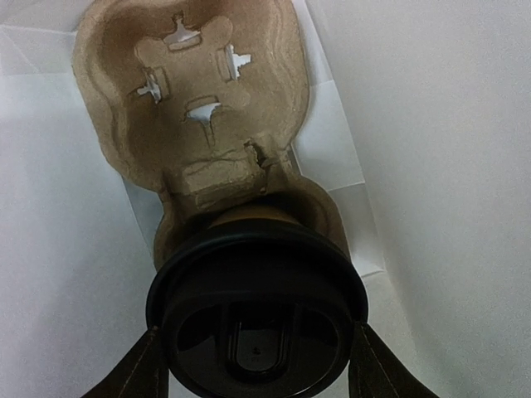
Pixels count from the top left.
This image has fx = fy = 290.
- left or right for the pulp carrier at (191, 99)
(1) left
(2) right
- (1)
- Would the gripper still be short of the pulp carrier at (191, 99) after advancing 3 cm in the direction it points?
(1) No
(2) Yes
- (2)
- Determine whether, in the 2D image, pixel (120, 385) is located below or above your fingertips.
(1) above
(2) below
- (2)
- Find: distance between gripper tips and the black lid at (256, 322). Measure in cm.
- 1.3 cm
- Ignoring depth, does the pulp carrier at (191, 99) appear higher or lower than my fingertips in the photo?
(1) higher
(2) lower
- (1)
